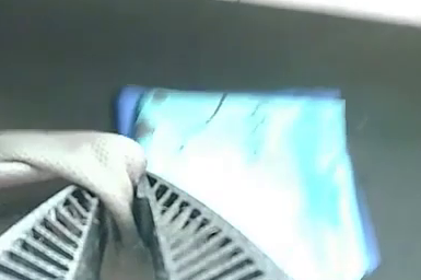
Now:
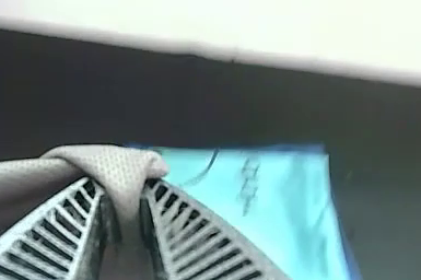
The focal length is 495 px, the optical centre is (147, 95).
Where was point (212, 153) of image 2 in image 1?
[220, 97]
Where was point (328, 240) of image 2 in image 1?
[341, 189]
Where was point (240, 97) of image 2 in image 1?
[249, 39]
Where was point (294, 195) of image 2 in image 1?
[306, 141]
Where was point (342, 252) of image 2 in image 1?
[355, 200]
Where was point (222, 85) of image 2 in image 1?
[230, 26]
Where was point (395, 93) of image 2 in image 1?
[413, 36]
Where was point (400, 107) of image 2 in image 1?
[418, 51]
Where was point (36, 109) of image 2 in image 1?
[31, 49]
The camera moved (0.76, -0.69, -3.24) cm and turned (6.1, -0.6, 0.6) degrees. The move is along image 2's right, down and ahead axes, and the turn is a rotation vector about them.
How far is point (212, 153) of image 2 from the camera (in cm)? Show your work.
Same point in image 1: (220, 97)
Lens distortion: small
Without the rotation = (220, 97) rotated by (-6.1, 0.6, -0.6) degrees = (226, 149)
Shift in x = 226 - 212 = 14 px
Pixels from centre = 226 - 147 = 79 px
Depth = (focal length · move right - pixels from centre · move ahead) / shift = (495 · 0.76 - 79 · (-3.24)) / 14 = (376.2 - (-255.96)) / 14 = 632.16 / 14 = 45.2 cm
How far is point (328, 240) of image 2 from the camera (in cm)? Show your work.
Same point in image 1: (341, 189)
Lens distortion: small
Without the rotation = (341, 189) rotated by (-6.1, 0.6, -0.6) degrees = (354, 243)
Shift in x = 354 - 328 = 26 px
Pixels from centre = 354 - 147 = 207 px
Depth = (focal length · move right - pixels from centre · move ahead) / shift = (495 · 0.76 - 207 · (-3.24)) / 26 = (376.2 - (-670.68)) / 26 = 1046.88 / 26 = 40.3 cm
